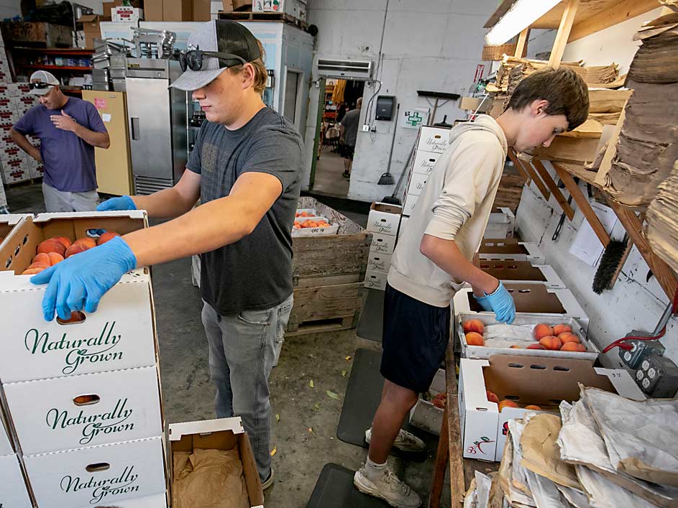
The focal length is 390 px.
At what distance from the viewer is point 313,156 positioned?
7.53 meters

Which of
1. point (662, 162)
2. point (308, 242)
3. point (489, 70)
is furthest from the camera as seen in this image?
point (489, 70)

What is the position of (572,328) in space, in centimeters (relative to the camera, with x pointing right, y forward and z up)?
(117, 197, -37)

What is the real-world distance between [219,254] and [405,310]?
82 centimetres

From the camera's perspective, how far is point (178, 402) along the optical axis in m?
2.53

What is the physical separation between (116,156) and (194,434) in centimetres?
594

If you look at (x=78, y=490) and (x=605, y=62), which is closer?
(x=78, y=490)

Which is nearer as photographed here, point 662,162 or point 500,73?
point 662,162

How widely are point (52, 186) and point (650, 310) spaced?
443cm

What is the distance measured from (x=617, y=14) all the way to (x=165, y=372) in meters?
3.32

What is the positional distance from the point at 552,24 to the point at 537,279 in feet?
5.04

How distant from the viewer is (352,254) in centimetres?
323

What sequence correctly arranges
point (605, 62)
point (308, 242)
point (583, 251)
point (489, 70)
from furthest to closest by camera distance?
point (489, 70), point (308, 242), point (583, 251), point (605, 62)

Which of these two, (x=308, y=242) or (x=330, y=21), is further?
(x=330, y=21)

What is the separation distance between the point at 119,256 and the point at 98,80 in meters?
6.88

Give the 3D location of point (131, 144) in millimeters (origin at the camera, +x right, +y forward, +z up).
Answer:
(-3290, 6191, 1736)

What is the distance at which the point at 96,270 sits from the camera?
820 millimetres

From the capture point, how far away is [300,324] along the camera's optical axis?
3416mm

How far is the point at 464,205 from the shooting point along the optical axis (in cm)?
143

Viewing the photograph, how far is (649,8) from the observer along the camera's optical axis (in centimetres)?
150

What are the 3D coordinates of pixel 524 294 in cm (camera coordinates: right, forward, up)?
(110, 233, -24)

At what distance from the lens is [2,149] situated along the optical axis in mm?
6367

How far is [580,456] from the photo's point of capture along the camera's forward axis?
0.81 metres
